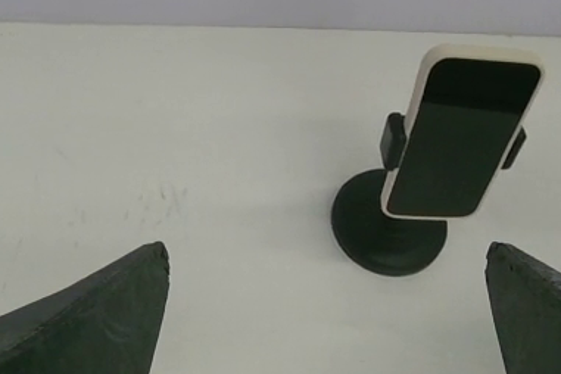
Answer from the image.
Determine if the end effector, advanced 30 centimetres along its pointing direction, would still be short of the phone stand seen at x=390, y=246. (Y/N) N
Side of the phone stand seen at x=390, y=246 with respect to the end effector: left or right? Right
